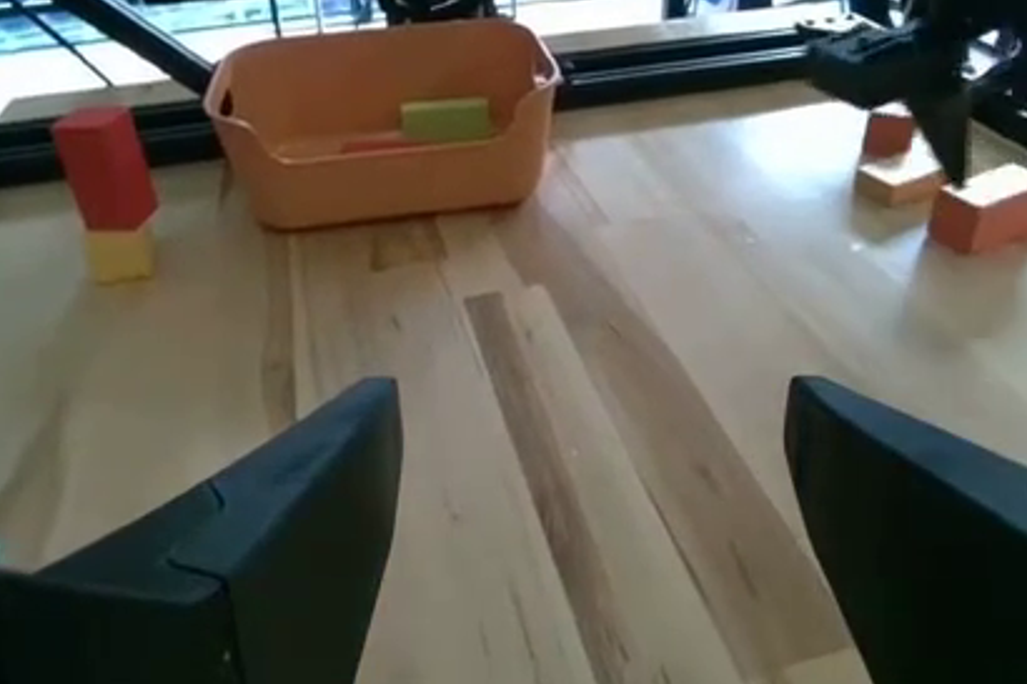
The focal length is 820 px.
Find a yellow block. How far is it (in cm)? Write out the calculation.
Location: (118, 246)
Edges: (89, 258), (153, 250)
Size in the image = sqrt((153 - 89)^2 + (258 - 250)^2) = 64 px
Physical size ≈ 3.4 cm
Distance from the camera = focal length * physical size / size in the image = 820 * 3.4 / 64 = 43.6 cm
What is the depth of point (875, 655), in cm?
8.4
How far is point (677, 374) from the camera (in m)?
0.377
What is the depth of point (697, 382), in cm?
37.2
